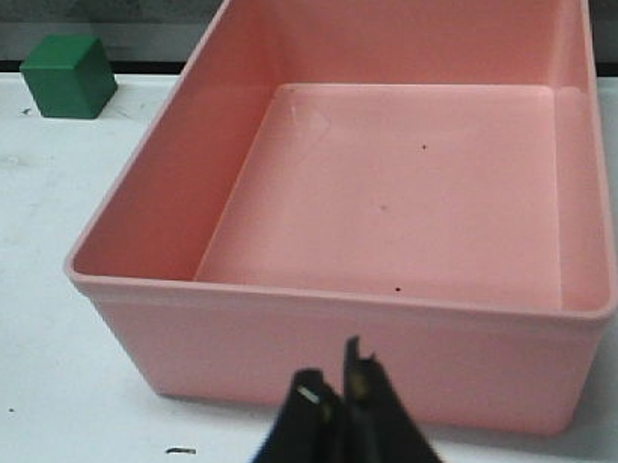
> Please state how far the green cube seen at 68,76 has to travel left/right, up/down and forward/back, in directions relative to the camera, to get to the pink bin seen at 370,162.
Right by 9.1 inches, then down by 2.8 inches, then back by 2.3 inches
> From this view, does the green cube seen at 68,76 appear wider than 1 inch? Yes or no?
Yes
